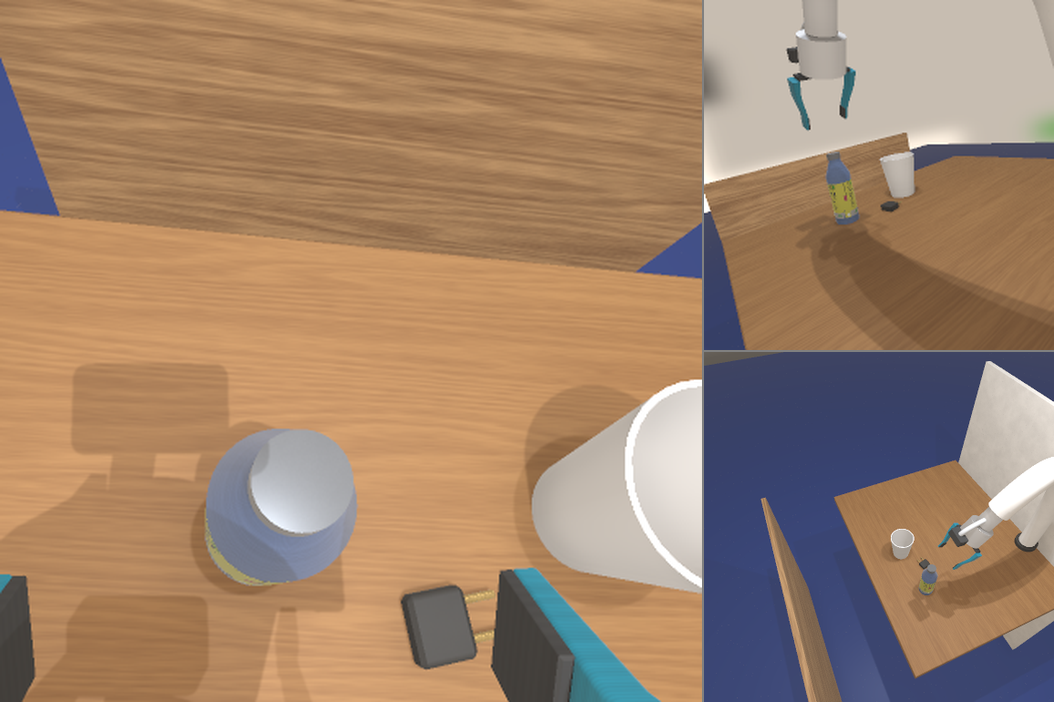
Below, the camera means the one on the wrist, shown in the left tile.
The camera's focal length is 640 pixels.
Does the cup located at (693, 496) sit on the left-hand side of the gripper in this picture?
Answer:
No.
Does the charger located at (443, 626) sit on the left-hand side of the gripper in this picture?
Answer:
No.
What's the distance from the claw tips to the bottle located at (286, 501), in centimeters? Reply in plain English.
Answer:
The Euclidean distance from the gripper fingertips to the bottle located at (286, 501) is 7.5 centimeters.
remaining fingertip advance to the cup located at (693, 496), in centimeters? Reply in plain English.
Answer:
Measured along the approach axis, the fingertips are short of the cup located at (693, 496) by 20.0 centimeters.
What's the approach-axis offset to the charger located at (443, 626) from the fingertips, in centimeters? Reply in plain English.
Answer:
The gripper's remaining advance to be level with the charger located at (443, 626) is 18.2 centimeters.
